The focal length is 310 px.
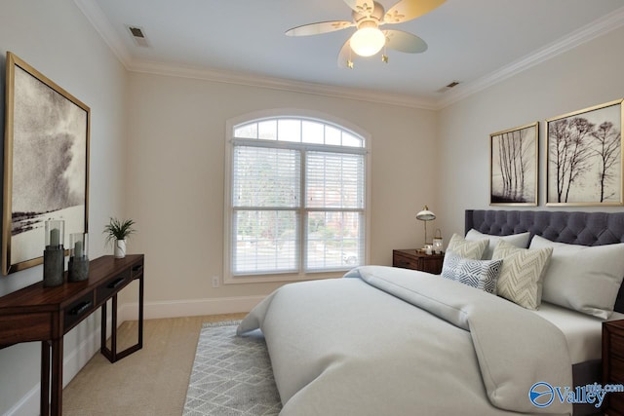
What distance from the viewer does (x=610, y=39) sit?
8.23 ft

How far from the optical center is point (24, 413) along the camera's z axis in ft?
5.65

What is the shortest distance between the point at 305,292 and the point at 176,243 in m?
1.88

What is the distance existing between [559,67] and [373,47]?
7.17 feet

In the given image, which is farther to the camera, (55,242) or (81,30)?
(81,30)

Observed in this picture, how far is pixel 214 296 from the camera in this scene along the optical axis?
12.0 feet

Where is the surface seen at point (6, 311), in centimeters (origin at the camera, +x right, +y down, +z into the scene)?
(-130, 44, 132)

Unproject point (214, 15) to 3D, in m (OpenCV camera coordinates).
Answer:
(-0.79, -1.57, 2.53)

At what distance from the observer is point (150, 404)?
1.95 m

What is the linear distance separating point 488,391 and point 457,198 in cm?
309

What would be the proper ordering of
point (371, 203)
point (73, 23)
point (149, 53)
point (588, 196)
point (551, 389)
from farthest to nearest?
point (371, 203)
point (149, 53)
point (588, 196)
point (73, 23)
point (551, 389)

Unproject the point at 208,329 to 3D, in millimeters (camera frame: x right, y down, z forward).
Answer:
(-1044, 1225, 3119)

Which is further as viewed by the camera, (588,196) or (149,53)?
(149,53)

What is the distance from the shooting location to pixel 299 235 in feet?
12.9

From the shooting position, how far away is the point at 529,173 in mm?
3145

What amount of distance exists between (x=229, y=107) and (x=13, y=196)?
2.45 m

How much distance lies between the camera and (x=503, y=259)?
2426 mm

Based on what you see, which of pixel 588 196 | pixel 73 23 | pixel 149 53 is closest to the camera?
pixel 73 23

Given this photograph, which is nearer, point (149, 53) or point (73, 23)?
point (73, 23)

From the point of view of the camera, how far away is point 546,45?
289 centimetres

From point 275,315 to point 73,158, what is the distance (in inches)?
71.9

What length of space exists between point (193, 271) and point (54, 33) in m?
2.45

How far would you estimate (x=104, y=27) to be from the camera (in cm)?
265
